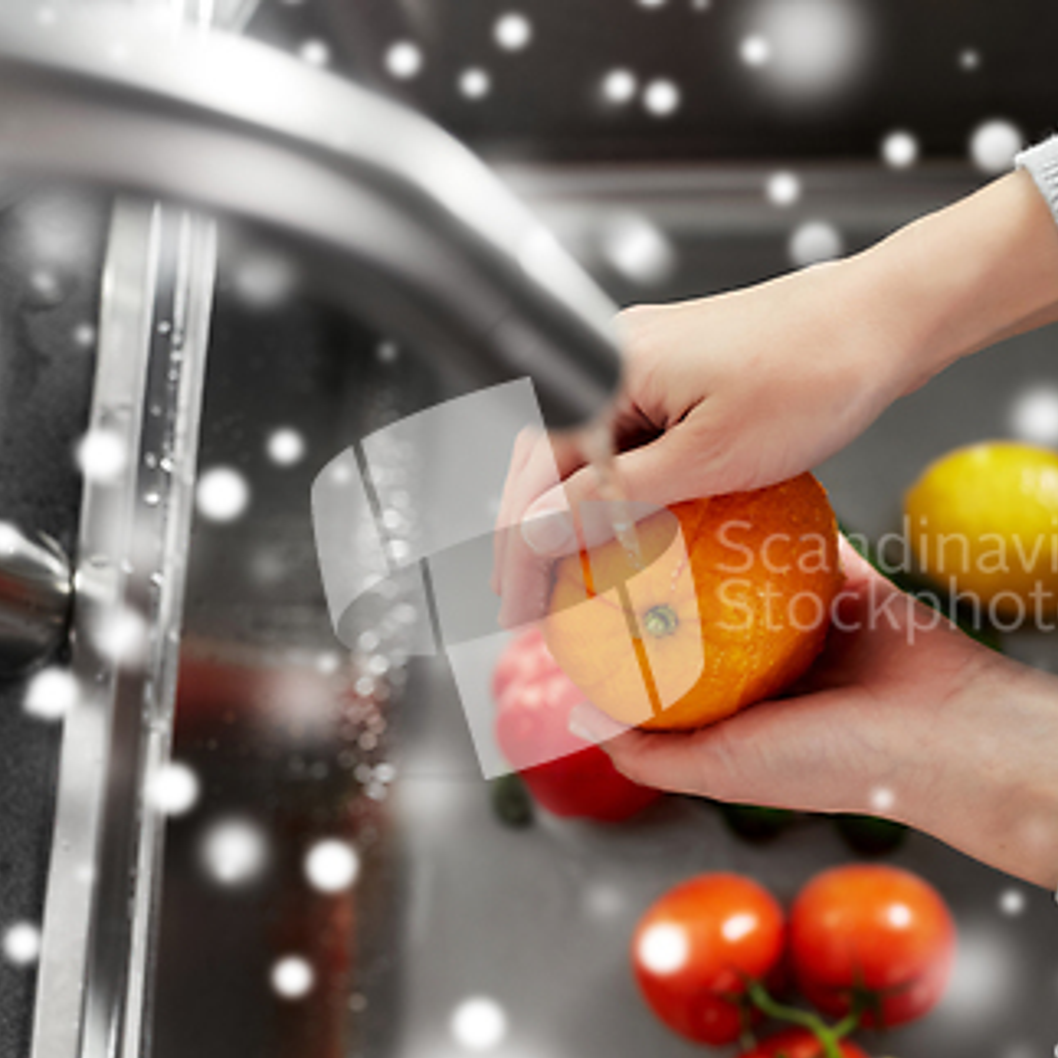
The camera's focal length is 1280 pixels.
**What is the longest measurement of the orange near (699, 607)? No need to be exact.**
Around 7 centimeters.

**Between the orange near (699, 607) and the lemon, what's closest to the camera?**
The orange.

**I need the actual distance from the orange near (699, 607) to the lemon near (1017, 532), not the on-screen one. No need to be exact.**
Around 19 centimeters.

